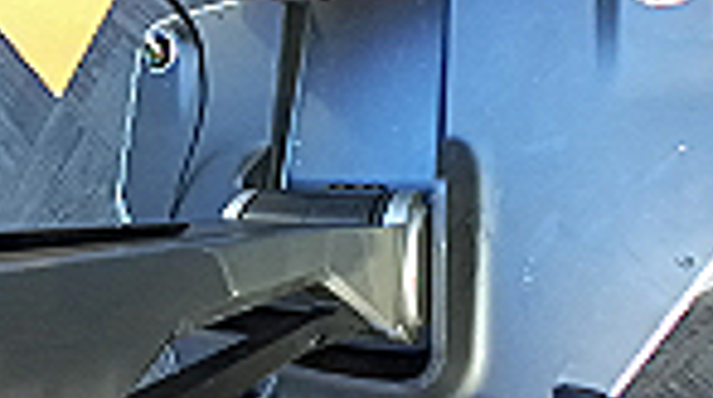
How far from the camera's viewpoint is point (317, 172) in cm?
48.1

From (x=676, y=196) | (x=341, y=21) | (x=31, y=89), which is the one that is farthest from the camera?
(x=31, y=89)

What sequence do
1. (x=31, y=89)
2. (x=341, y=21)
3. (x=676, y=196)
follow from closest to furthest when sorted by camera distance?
(x=676, y=196)
(x=341, y=21)
(x=31, y=89)

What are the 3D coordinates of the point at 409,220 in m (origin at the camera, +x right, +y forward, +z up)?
(0.043, 0.343, -0.018)

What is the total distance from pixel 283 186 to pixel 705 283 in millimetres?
390

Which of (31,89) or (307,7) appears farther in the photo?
(31,89)

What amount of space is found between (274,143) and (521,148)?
266mm

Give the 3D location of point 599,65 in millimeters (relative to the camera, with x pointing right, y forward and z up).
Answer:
(207, 366, 114)

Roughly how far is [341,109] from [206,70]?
0.620ft

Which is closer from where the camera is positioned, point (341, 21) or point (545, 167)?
point (545, 167)

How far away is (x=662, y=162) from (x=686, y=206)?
0.124ft

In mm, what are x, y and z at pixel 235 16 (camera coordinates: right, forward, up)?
(-152, 522, 227)

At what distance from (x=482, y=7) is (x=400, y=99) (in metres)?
0.119

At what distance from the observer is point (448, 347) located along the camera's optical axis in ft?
1.234

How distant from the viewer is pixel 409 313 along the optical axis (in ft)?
1.119

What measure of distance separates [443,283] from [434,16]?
0.289m

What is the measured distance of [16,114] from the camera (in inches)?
44.31

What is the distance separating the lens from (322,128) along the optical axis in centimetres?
48.9

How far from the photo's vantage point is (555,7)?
0.383 metres

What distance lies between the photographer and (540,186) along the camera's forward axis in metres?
0.374

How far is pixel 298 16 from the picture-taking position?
1.673ft

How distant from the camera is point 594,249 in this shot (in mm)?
355

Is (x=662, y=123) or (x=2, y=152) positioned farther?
(x=2, y=152)
